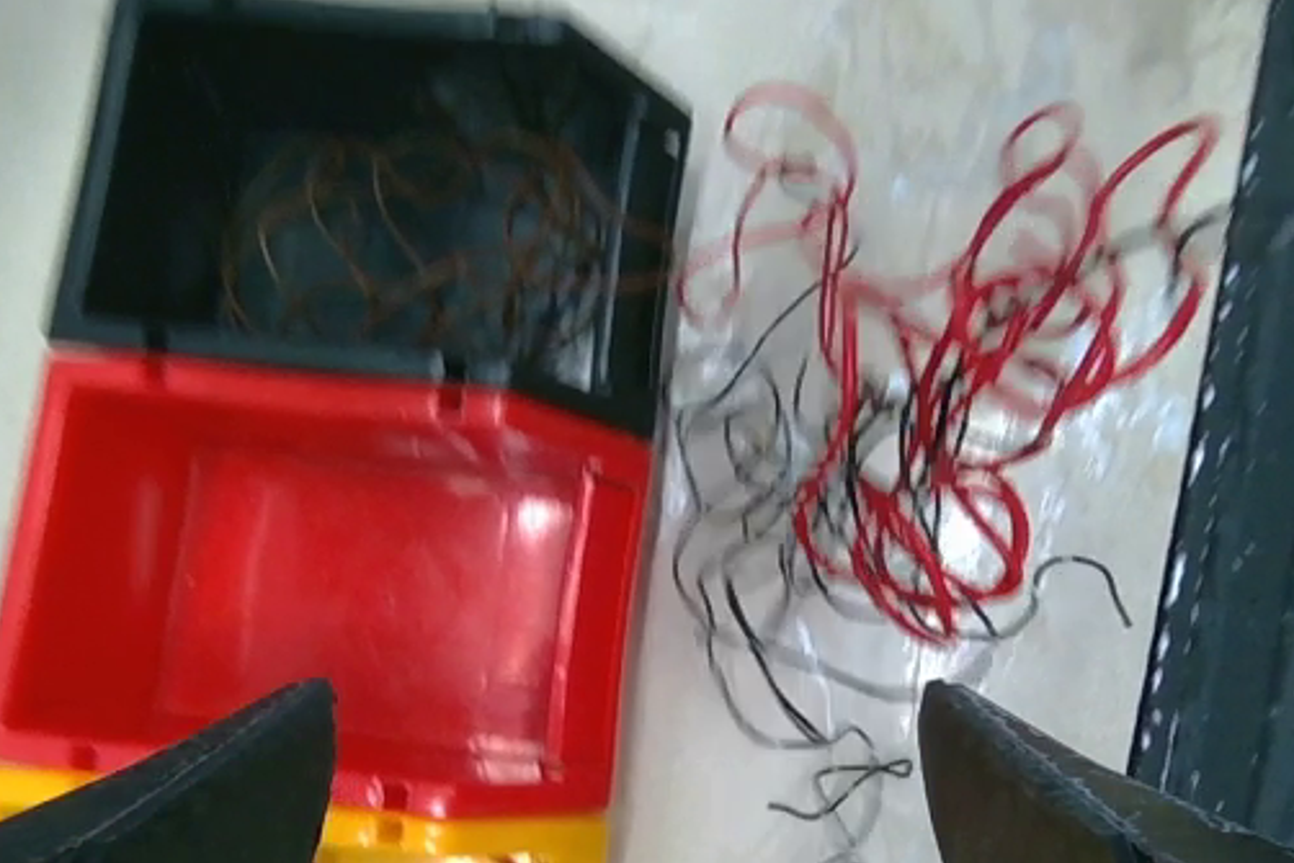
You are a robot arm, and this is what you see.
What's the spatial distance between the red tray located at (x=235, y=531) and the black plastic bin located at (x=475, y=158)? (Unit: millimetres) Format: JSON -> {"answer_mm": 163}
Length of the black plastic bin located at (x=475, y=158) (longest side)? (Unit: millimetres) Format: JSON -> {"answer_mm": 179}
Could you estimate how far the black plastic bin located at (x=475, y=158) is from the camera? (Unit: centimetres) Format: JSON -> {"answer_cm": 37.1}
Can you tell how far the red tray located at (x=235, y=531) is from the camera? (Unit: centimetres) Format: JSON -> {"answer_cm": 36.1}
